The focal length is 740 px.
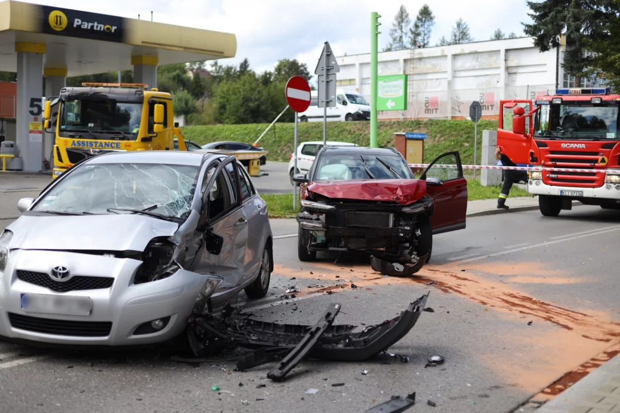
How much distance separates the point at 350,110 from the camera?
150ft

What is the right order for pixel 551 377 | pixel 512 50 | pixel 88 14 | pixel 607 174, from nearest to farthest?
pixel 551 377 < pixel 607 174 < pixel 88 14 < pixel 512 50

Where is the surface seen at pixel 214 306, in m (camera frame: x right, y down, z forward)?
(-0.77, 0.81, 6.00)

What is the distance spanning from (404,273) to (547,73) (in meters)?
49.5

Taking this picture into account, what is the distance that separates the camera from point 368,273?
9.84m

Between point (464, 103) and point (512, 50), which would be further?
point (512, 50)

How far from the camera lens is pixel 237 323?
6.05 meters

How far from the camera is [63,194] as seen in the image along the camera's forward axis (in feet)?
21.4

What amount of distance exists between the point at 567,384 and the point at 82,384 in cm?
334

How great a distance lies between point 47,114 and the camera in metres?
18.3

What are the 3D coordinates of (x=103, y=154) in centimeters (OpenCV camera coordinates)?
(-203, -51, 728)

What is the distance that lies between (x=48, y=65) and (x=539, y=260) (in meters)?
26.8

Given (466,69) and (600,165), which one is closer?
(600,165)

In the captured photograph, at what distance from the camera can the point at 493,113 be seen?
43.6 m

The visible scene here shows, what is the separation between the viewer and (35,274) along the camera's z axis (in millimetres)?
5246

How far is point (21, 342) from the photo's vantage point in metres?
5.37

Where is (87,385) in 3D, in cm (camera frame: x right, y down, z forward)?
(-149, 119, 495)

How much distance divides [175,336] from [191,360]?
23cm

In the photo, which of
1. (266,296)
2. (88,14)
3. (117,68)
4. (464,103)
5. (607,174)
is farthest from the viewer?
(464,103)

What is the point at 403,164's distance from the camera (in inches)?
453

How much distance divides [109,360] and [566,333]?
402 cm

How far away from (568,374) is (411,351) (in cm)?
119

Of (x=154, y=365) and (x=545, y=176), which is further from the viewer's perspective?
(x=545, y=176)
